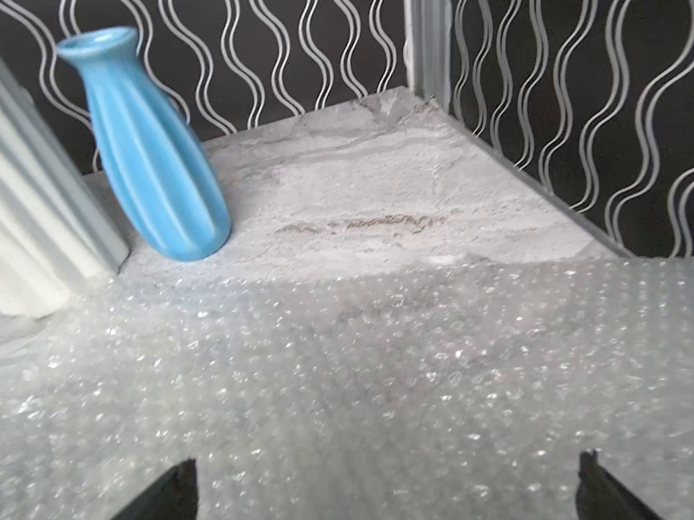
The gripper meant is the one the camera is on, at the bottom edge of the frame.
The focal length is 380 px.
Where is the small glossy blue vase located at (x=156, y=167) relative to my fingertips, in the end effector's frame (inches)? 5.5 inches to the left / 1.6 inches up / 6.3 inches forward
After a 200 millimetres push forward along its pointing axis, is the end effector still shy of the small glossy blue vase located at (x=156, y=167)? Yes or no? no
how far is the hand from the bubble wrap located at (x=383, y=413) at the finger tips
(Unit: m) 0.088 metres
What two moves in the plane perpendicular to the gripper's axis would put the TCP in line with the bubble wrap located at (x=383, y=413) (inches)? 0.2 inches to the left / 1.9 inches down
